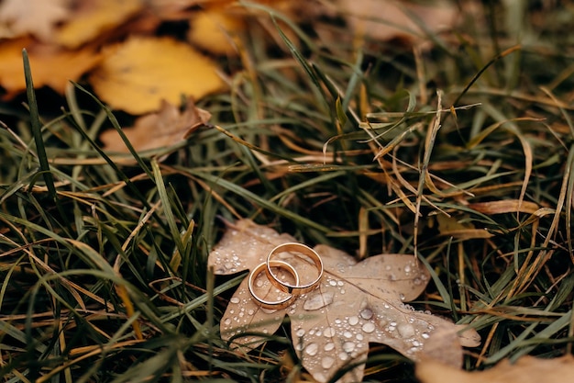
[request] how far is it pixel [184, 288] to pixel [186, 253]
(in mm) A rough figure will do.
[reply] 14 millimeters
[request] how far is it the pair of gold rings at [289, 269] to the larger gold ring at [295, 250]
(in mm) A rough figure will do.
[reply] 9 millimeters
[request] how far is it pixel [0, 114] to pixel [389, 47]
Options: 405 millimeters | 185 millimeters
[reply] 185 millimeters
